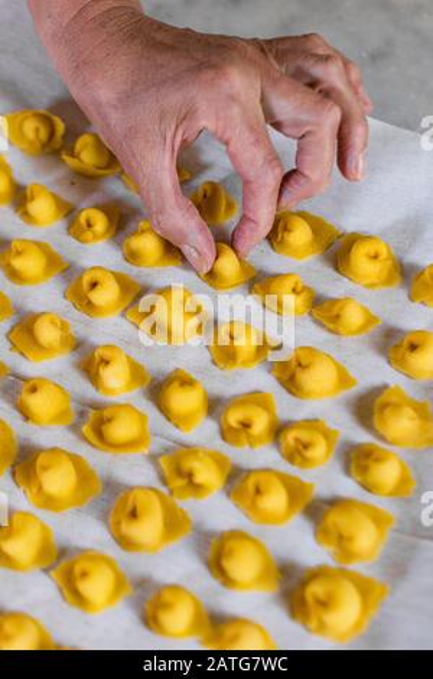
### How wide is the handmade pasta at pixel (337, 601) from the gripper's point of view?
About 3.6 centimeters across.

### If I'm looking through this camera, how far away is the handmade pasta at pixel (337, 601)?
56.7 centimeters from the camera.

